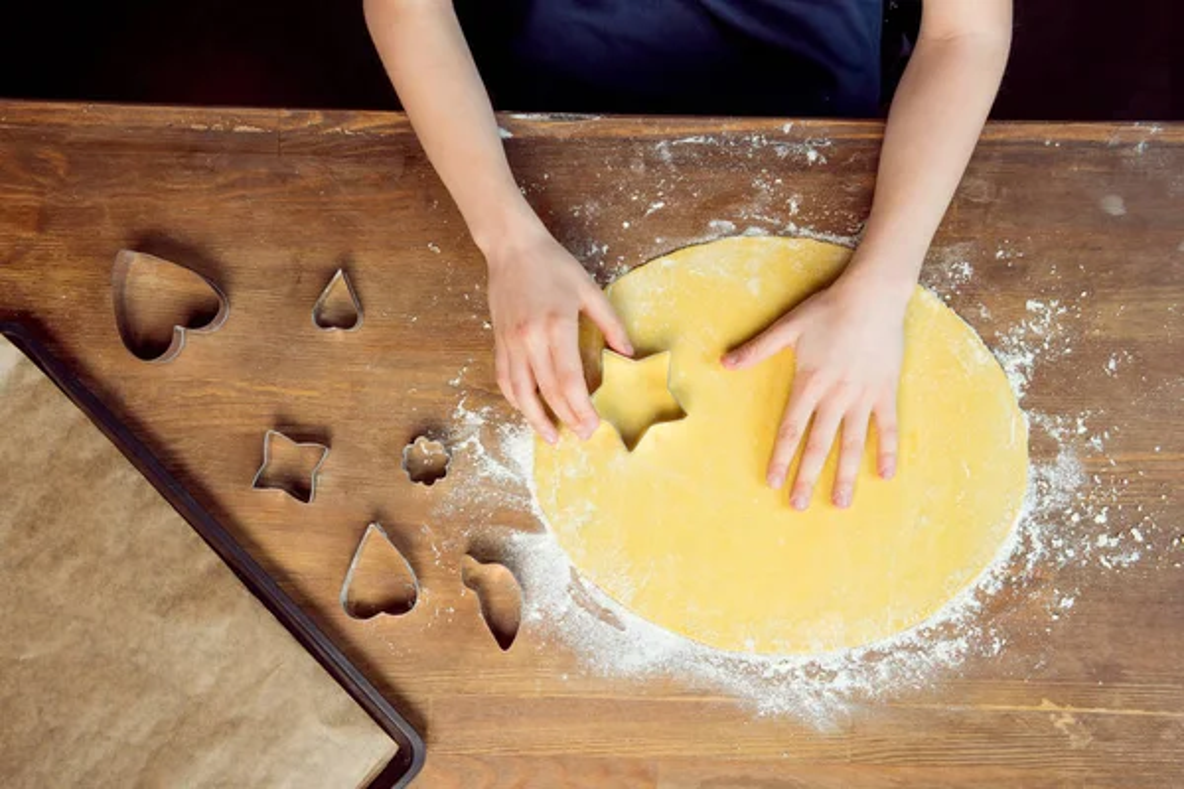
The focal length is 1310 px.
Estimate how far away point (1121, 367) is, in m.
0.795
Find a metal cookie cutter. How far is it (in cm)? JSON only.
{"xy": [166, 296], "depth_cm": 83.1}
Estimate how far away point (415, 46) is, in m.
0.821
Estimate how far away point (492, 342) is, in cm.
81.7
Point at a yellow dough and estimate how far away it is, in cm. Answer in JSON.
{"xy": [717, 462], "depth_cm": 79.9}
